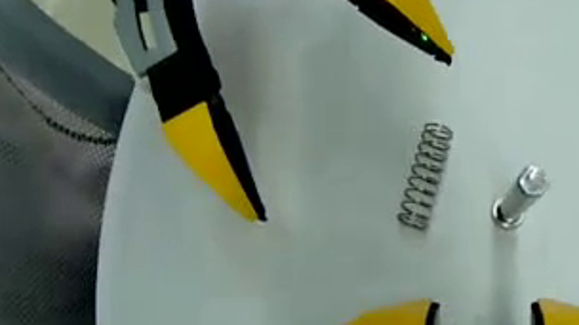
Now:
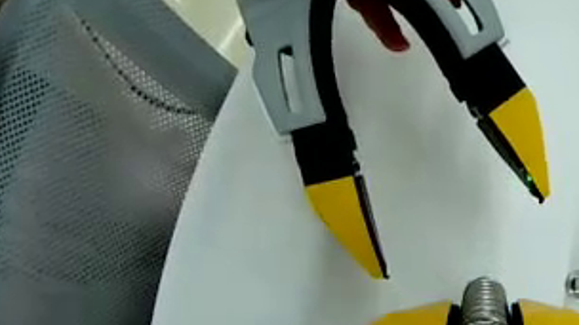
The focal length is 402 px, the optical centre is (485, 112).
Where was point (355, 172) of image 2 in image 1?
[213, 102]
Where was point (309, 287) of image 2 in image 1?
[228, 275]
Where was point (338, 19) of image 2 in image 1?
[222, 7]
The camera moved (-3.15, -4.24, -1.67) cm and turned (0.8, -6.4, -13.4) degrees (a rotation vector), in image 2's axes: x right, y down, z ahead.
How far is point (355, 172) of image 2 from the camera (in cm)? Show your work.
In image 1: (213, 102)
Lens distortion: too large to triangulate
Depth ≈ 14.7 cm
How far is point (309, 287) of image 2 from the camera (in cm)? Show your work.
In image 1: (228, 275)
Lens distortion: too large to triangulate
Depth ≈ 19.4 cm
